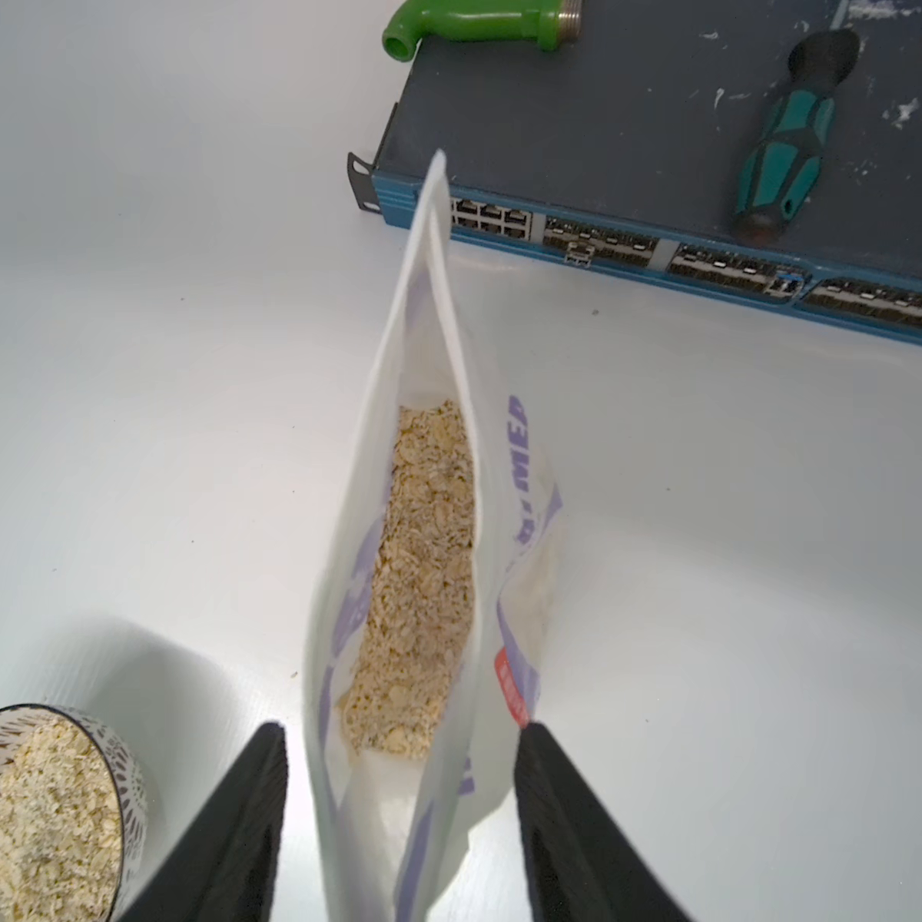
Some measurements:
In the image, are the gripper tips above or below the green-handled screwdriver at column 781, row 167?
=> Below.
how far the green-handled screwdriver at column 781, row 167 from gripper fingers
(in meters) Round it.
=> 0.26 meters.
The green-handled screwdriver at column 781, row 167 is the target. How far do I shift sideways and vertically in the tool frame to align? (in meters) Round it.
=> Right 0.16 meters, up 0.09 meters.
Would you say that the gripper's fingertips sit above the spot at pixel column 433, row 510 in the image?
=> No.
